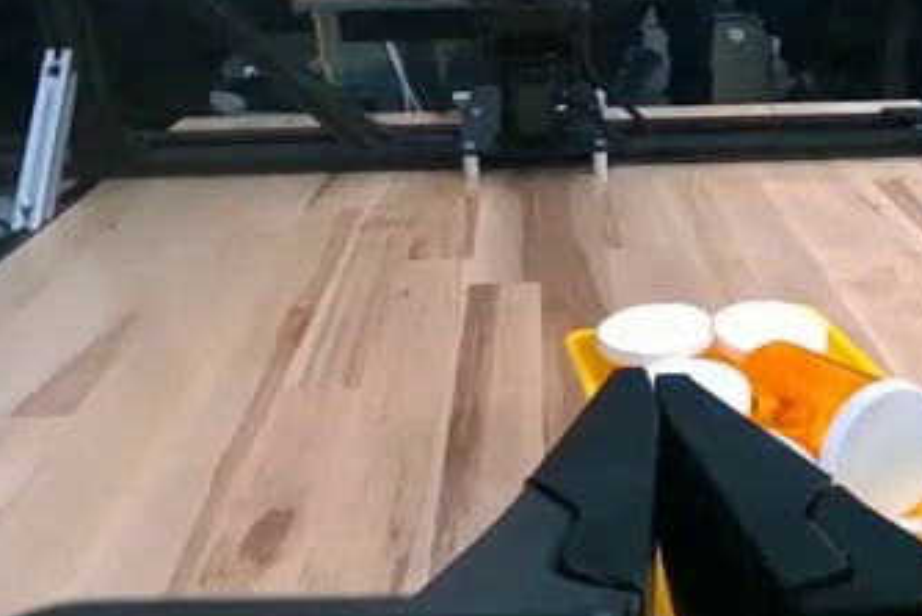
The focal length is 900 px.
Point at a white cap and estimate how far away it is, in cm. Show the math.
Location: (658, 332)
Opposite edges: (597, 335), (710, 335)
Apparent size = 710 - 597 = 113 px
Physical size ≈ 4.4 cm
Distance from the camera = focal length · physical size / apparent size = 900 · 4.4 / 113 = 35.0 cm
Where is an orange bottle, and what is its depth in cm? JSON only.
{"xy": [804, 385], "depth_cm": 32.8}
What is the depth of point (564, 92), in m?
0.753
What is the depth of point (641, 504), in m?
0.072
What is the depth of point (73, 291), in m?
0.549
